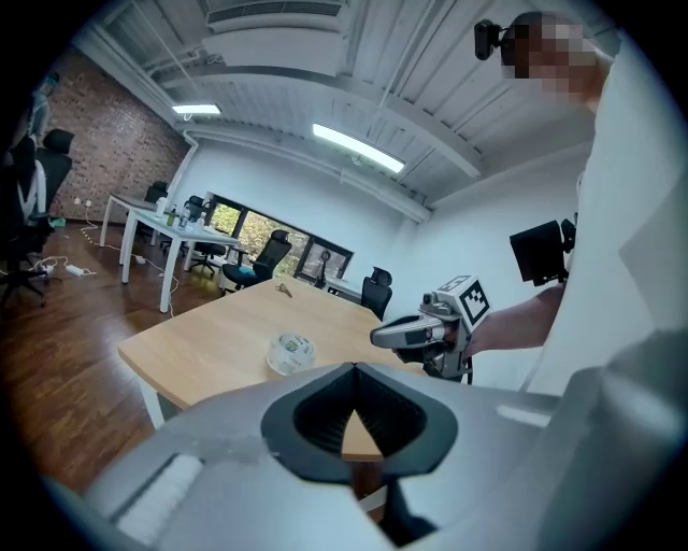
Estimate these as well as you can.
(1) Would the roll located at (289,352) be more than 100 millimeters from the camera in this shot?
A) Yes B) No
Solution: A) Yes
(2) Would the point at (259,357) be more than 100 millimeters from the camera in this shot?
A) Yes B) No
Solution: A) Yes
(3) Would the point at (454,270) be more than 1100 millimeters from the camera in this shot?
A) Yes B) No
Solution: A) Yes
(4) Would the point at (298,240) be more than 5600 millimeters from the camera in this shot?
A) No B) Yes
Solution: A) No
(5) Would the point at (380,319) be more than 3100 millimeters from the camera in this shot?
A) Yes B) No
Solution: B) No
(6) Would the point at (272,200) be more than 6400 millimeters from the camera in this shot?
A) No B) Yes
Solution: A) No
